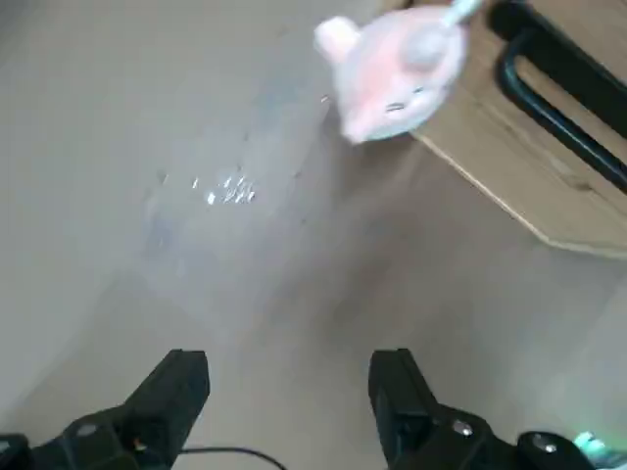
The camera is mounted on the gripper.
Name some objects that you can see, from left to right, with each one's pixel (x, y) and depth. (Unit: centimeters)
pink plush toy: [391, 74], 21.8 cm
black metal handle: [569, 133], 21.3 cm

